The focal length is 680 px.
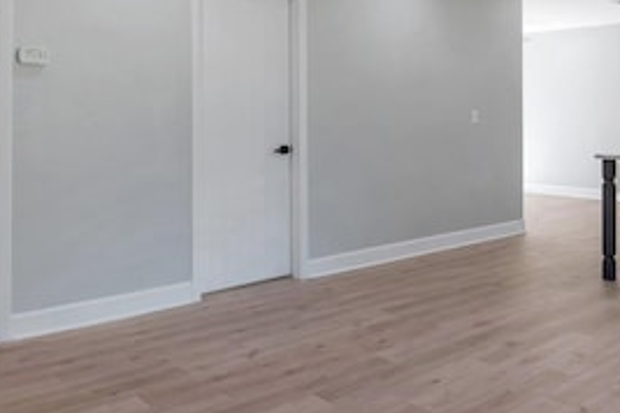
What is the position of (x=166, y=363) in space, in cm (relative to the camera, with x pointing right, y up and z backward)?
(-70, -78, -378)

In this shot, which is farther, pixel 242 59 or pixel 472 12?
pixel 472 12

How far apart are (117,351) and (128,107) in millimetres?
1485

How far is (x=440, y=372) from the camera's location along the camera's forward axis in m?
3.39

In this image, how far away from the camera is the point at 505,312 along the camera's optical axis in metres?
4.29

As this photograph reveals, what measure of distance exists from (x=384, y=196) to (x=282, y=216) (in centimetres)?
95

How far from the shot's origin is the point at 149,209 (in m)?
4.66

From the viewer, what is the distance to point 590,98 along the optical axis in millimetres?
9476

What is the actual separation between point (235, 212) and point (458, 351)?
2.16 m

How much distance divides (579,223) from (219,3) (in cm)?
475

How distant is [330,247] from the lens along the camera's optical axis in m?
5.57

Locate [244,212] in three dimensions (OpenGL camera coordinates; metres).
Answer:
(-0.45, -0.02, -5.25)

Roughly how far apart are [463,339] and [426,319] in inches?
17.4

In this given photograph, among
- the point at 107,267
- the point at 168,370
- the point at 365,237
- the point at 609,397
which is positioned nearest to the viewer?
the point at 609,397

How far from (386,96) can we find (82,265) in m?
2.72

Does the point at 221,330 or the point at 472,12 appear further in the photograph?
the point at 472,12

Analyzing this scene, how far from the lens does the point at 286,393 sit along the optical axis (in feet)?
10.8

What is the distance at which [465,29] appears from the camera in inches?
248

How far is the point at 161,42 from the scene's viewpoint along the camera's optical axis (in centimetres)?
454

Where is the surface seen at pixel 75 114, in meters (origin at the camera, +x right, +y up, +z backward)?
(-1.37, 0.57, -4.30)

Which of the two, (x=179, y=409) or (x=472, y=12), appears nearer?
(x=179, y=409)

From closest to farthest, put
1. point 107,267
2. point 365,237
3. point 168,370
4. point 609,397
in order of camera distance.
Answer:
point 609,397, point 168,370, point 107,267, point 365,237

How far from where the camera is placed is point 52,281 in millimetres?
4350
